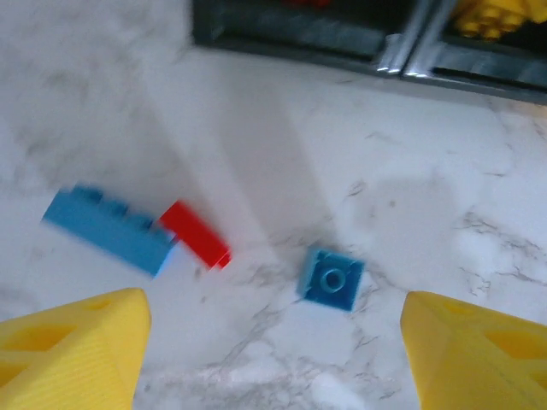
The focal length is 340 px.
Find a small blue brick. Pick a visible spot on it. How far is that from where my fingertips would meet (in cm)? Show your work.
Where the fingertips would meet: at (275, 307), depth ≈ 9.5 cm
Small blue brick: at (329, 281), depth ≈ 19.8 cm
Ahead = object depth − fingertip depth = 19.8 − 9.5 = 10.3 cm
Right of the fingertips ≈ 3.3 cm
Down from the fingertips ≈ 1.6 cm
Straight-line distance = √(ahead² + right² + down²) = √(10.3² + 3.3² + 1.6²) = 10.9 cm
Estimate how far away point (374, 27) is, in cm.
17.7
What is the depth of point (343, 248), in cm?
22.0
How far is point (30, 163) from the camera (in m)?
0.19
